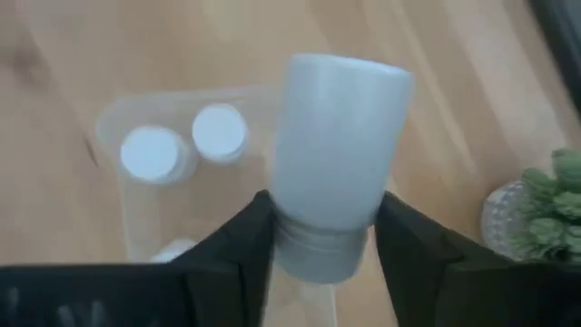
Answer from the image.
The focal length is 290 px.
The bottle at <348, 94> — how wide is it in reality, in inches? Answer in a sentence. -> The physical width of the bottle at <348, 94> comes out to 1.4in.
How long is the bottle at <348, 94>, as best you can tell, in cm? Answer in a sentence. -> In real life, the bottle at <348, 94> is about 7.2cm long.
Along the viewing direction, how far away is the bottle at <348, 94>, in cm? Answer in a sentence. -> From where the picture was taken, the bottle at <348, 94> is about 8.0cm away.
